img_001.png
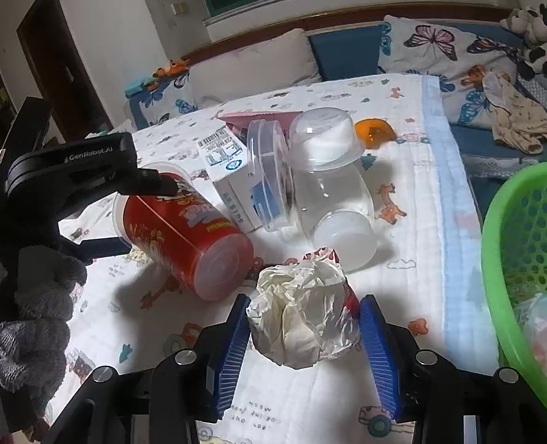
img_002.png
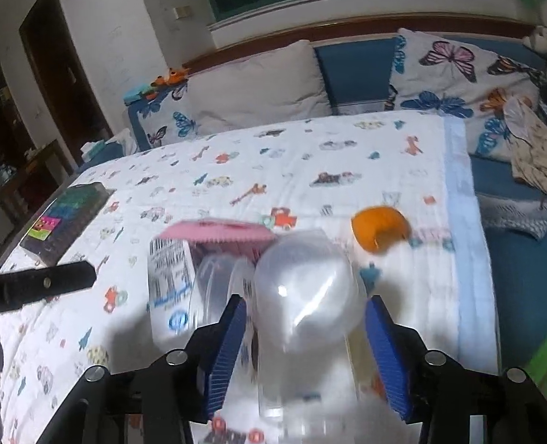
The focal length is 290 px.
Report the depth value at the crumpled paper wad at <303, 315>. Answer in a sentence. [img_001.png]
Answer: The crumpled paper wad at <303, 315> sits 4.1 inches from the camera.
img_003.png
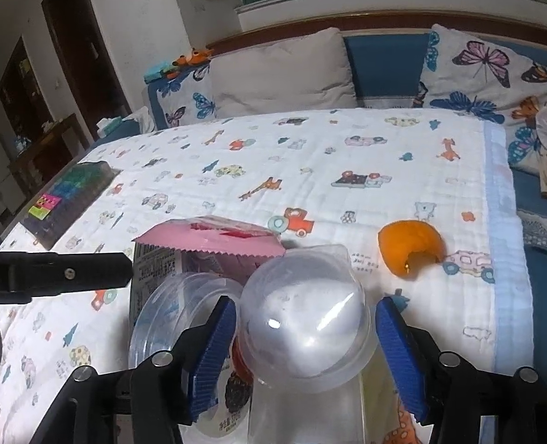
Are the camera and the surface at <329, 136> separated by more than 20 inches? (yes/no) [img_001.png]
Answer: no
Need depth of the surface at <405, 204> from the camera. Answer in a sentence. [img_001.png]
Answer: The distance from the camera to the surface at <405, 204> is 8.9 inches.
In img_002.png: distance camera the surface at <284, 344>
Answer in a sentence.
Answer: From the lens, the surface at <284, 344> is about 5.6 inches away.
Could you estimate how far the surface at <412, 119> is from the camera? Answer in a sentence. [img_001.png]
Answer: The range from the camera to the surface at <412, 119> is 13.1 inches.
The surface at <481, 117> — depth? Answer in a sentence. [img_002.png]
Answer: The distance from the camera to the surface at <481, 117> comes out to 28.6 inches.
